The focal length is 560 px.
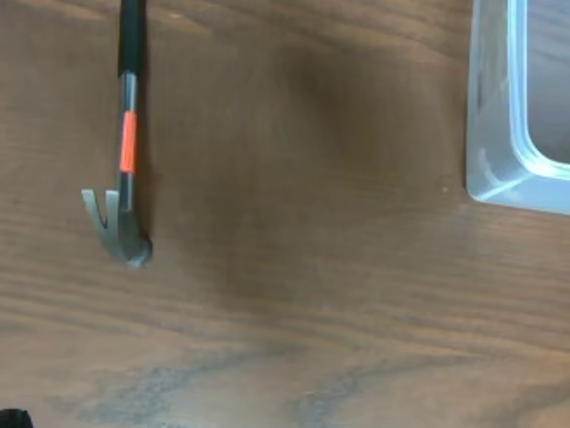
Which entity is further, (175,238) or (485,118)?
(175,238)

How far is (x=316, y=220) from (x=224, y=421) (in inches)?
4.77

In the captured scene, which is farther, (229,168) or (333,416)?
(229,168)

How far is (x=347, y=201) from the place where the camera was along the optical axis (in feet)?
1.088

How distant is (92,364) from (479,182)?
0.761 feet

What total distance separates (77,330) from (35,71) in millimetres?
149

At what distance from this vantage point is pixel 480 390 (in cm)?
31.0

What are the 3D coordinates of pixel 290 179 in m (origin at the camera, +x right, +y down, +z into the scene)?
(0.004, -0.020, 0.333)

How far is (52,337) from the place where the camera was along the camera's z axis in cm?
30.7

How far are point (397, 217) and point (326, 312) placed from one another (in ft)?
0.232

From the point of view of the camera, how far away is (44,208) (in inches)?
12.68

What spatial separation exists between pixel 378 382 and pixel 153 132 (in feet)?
0.628

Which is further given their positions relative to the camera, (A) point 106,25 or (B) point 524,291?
(A) point 106,25

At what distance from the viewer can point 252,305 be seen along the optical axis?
0.315m

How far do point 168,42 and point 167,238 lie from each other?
0.390 feet

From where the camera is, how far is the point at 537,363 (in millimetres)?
315

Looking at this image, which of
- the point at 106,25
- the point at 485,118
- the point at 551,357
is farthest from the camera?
the point at 106,25

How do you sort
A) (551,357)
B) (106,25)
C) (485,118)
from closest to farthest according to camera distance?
1. (485,118)
2. (551,357)
3. (106,25)

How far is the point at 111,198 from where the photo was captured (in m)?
0.309

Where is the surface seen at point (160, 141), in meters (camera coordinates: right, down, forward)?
(-0.070, -0.041, 0.334)

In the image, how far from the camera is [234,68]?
1.139 feet

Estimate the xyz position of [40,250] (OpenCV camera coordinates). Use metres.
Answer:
(-0.130, 0.020, 0.317)

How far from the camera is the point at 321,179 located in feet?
1.096
